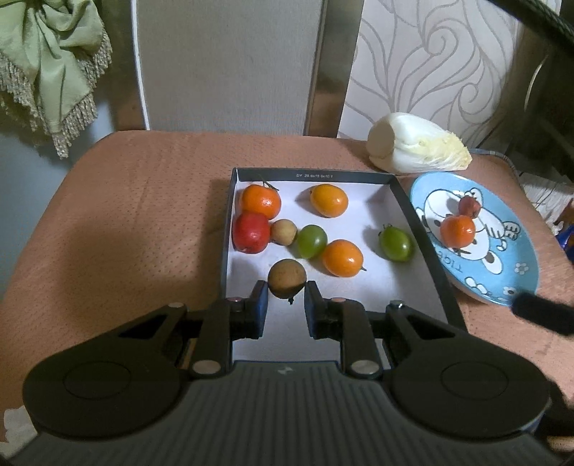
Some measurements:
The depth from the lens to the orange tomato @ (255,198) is 9.1 in.
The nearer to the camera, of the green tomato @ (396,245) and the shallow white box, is the green tomato.
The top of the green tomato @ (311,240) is 1.0 in above the table.
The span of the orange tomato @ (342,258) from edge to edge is 1.3 in.
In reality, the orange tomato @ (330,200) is 1.4 in wide.
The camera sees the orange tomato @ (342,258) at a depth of 8.0 in.
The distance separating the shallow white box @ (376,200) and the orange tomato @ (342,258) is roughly 4.4 in.
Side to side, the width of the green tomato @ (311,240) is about 1.0 in.
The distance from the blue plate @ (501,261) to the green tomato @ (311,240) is 9.6 in.
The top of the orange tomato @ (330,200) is 1.2 in above the table.
